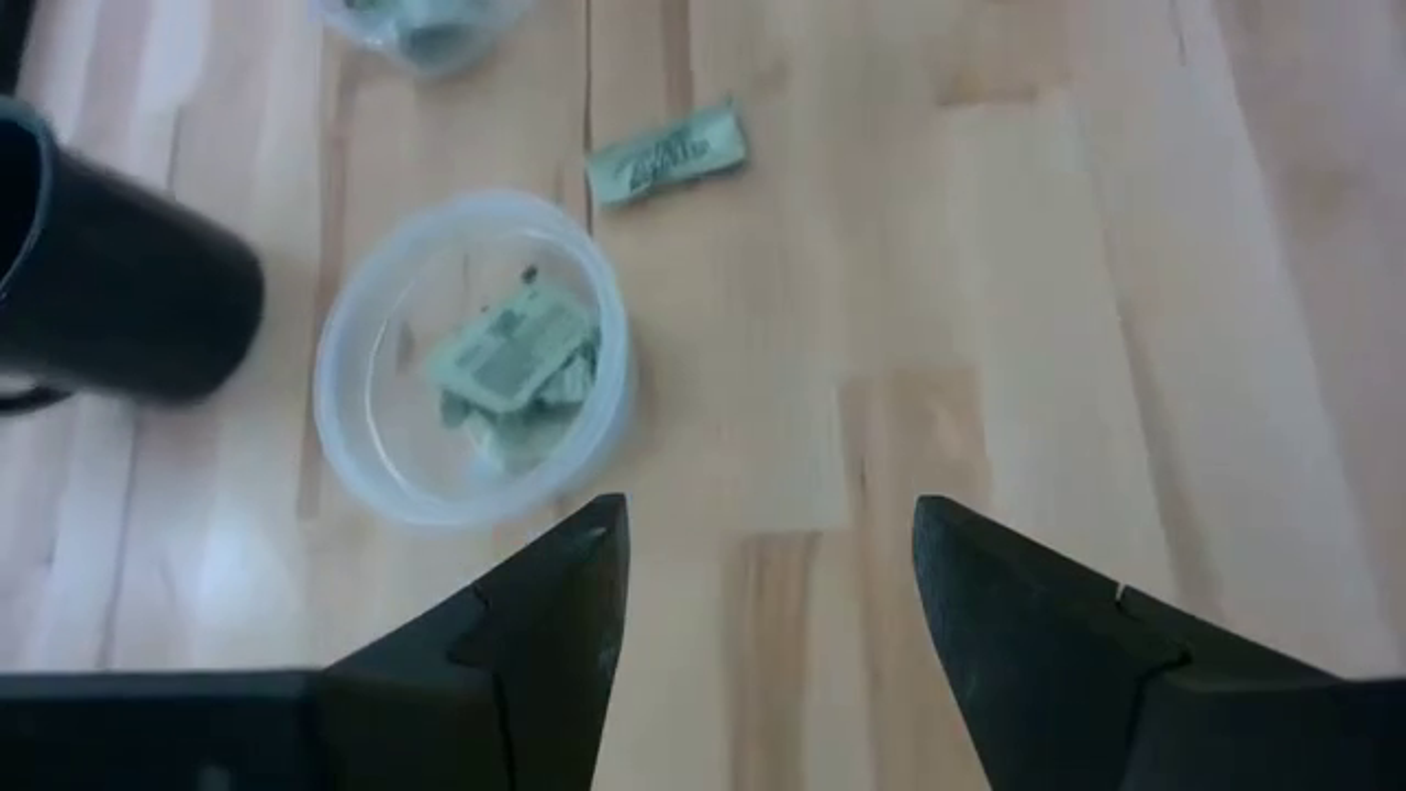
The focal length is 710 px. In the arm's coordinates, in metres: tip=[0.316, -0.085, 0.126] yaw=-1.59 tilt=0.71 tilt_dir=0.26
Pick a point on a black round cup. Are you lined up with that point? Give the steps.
Black round cup: pixel (99, 273)
Going straight down, the gripper lands at: (832, 587)
Gap right in the picture ≈ -0.245 m
Gap up in the picture ≈ 0.105 m
Picture right, in the arm's axes = (cos(yaw), sin(yaw)) = (cos(-1.59), sin(-1.59)) = (-0.019, -1.000)
Picture up, in the arm's axes = (-sin(yaw), cos(yaw)) = (1.000, -0.019)
Move = gap right * picture right + gap up * picture up = -0.245 * (-0.019, -1.000) + 0.105 * (1.000, -0.019) = (0.110, 0.243) m
New position = tip + move = (0.316, -0.085) + (0.110, 0.243) = (0.426, 0.158) m
Distance to move = sqrt(0.110^2 + 0.243^2) = 0.267 m
Lined up (within 0.02 m)? 0.267 >= 0.02, so no
